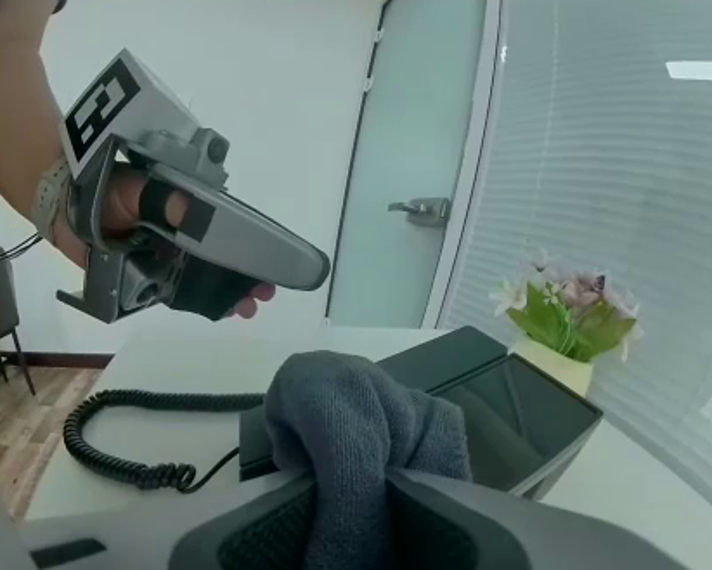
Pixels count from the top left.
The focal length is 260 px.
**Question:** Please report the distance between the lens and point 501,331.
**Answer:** roughly 0.506 m

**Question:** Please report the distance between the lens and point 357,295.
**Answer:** roughly 1.225 m

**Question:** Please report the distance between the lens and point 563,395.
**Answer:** roughly 0.119 m

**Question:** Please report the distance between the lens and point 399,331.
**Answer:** roughly 0.471 m

